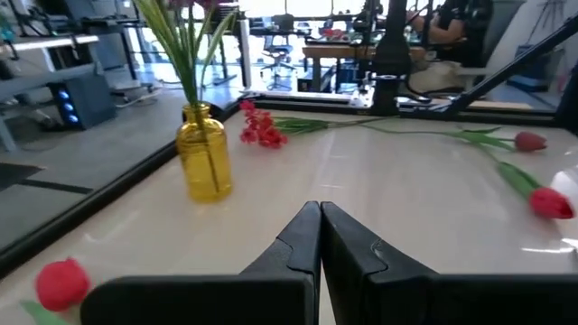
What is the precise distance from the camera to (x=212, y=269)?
0.984ft

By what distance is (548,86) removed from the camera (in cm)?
342.1

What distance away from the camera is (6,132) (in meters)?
2.241

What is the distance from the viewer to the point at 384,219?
0.362 meters

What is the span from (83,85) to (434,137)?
3.043 meters

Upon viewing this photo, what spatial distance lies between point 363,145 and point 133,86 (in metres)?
3.602

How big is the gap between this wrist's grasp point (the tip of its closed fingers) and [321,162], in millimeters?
392

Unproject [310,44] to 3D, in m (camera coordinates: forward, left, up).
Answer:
(1.925, -0.121, 0.794)

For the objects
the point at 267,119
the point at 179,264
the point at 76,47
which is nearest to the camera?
the point at 179,264

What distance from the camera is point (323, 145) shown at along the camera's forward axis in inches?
21.95

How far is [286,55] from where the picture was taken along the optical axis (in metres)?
4.135

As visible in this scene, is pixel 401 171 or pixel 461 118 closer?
pixel 401 171

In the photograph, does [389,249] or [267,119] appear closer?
[389,249]

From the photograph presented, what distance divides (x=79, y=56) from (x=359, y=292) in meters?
3.629

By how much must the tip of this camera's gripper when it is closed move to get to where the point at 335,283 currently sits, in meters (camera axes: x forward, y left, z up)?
(-0.027, -0.002, -0.015)

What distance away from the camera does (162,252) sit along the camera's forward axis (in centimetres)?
32.2

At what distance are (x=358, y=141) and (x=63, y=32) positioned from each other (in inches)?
132.27

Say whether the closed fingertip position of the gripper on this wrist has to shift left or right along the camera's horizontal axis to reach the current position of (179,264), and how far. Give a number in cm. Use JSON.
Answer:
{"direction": "left", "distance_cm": 12.8}

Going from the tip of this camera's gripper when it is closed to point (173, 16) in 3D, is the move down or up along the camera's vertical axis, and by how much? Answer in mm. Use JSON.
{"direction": "up", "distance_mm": 178}

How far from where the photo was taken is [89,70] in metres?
2.675

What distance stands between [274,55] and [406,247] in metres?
4.152

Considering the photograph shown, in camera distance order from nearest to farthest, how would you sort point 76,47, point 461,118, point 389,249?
point 389,249, point 461,118, point 76,47

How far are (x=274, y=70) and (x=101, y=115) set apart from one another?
230.4cm

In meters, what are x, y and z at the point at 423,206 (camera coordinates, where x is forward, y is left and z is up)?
(0.384, -0.173, -0.054)

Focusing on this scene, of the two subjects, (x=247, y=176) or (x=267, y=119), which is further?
(x=267, y=119)

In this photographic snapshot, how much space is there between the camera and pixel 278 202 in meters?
0.400

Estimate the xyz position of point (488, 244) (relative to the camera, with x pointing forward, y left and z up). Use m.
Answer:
(0.321, -0.217, -0.088)
